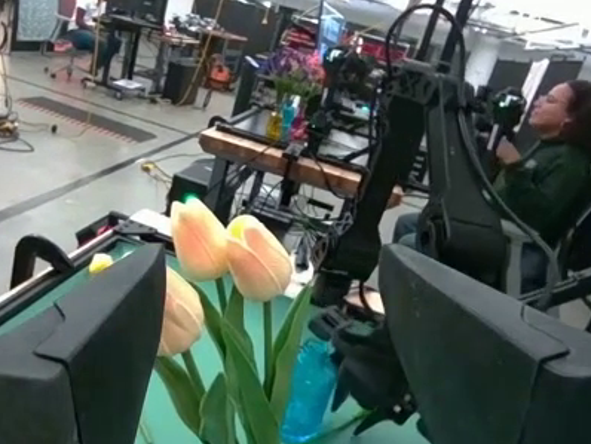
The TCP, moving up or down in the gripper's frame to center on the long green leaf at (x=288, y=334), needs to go 121 millimeters down.
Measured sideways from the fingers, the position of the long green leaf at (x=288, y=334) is 21 millimeters to the right.
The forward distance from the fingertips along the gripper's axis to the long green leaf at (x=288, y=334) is 136 millimeters.
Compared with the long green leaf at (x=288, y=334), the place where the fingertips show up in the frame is higher.
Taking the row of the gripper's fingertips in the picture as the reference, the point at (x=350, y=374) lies below it.
